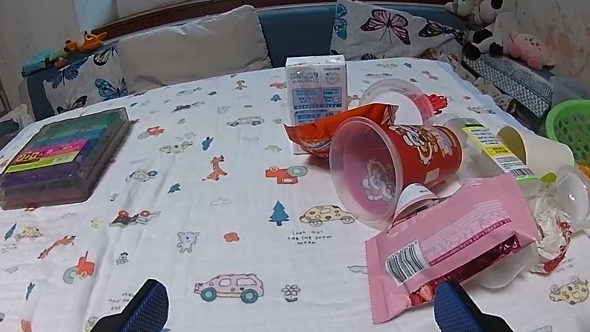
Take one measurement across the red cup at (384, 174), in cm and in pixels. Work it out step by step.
True size: about 11.0 cm
Opposite edges: (330, 168), (445, 181)
Apparent size = sqrt((445 - 330)^2 + (181 - 168)^2) = 116 px
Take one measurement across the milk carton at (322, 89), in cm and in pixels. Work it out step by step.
True size: about 6.1 cm
Opposite edges: (287, 91), (346, 88)
Apparent size = sqrt((346 - 287)^2 + (91 - 88)^2) = 59 px
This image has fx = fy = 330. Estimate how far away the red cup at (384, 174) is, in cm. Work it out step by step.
Distance = focal length * true size / apparent size = 330 * 11.0 / 116 = 31.3 cm
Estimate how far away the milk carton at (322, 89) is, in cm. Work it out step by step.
Distance = focal length * true size / apparent size = 330 * 6.1 / 59 = 34.1 cm
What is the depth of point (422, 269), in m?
0.198
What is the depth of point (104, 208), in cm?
33.4
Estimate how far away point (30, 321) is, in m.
0.205
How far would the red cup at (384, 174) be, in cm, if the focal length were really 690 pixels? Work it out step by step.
Distance = focal length * true size / apparent size = 690 * 11.0 / 116 = 65.4 cm
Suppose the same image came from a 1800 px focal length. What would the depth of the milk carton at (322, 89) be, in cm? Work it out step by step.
Distance = focal length * true size / apparent size = 1800 * 6.1 / 59 = 186.1 cm
